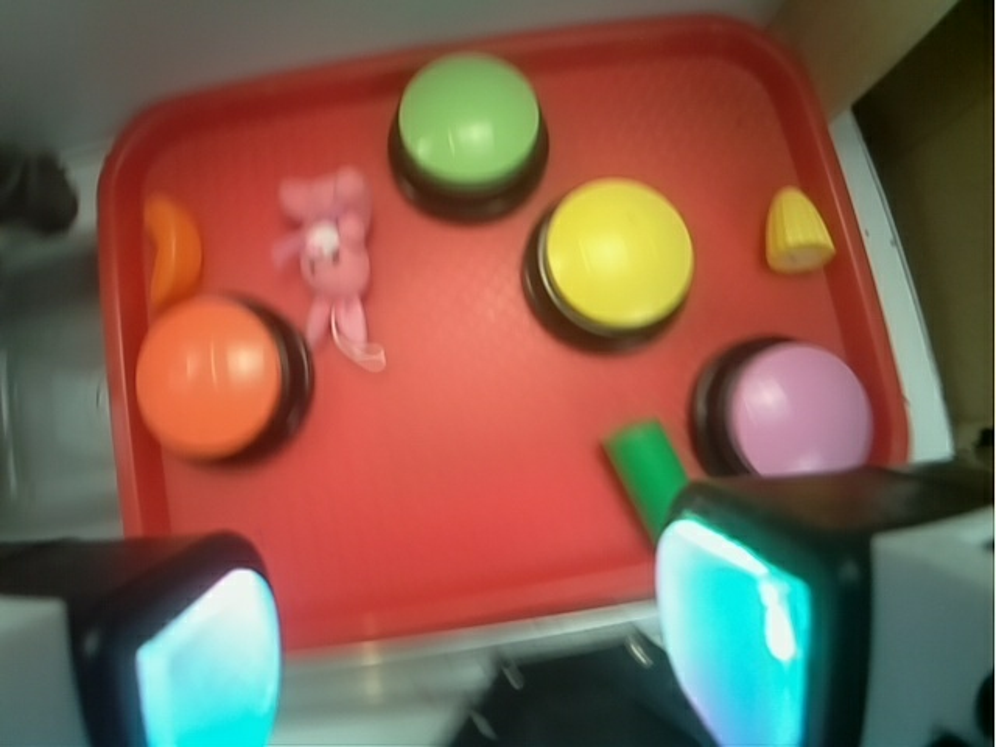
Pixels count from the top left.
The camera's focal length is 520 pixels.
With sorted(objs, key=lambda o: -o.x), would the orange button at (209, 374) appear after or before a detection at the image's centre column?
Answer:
after
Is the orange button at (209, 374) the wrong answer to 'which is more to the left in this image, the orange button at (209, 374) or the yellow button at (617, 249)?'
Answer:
no
